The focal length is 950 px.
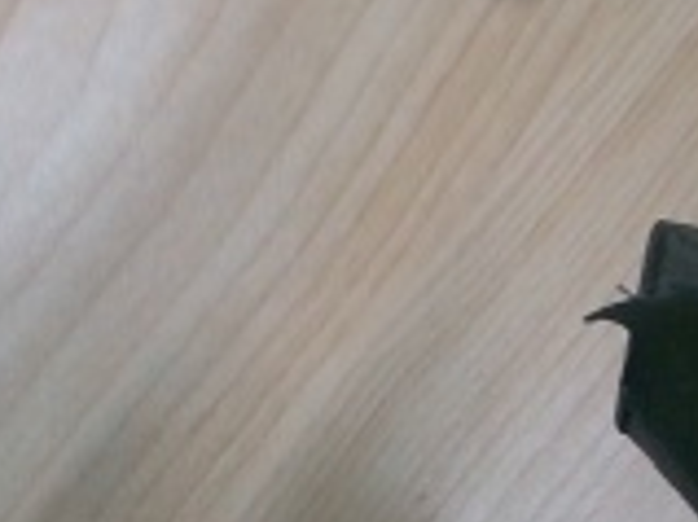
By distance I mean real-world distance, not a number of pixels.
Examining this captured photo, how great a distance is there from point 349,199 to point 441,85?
28 millimetres

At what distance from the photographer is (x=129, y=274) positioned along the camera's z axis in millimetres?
139

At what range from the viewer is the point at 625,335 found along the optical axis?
0.502 feet

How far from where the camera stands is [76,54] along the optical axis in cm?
15.4

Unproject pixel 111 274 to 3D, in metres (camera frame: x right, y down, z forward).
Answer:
(-0.036, 0.002, 0.139)

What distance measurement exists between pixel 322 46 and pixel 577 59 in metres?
0.04

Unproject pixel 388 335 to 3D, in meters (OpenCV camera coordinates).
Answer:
(0.005, 0.011, 0.144)

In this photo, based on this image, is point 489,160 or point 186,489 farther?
point 489,160

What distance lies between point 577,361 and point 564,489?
0.02m

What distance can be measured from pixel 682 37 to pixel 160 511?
12.5 centimetres

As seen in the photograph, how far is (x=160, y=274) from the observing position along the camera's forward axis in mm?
141

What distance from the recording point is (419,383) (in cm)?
14.2

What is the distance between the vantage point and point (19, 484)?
123 mm

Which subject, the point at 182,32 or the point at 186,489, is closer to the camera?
the point at 186,489

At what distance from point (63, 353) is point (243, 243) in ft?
0.11

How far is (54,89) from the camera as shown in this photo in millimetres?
150

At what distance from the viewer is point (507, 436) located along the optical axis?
0.14m

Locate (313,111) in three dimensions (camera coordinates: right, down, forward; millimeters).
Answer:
(-6, -24, 158)

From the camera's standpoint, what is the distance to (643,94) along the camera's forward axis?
0.17 metres
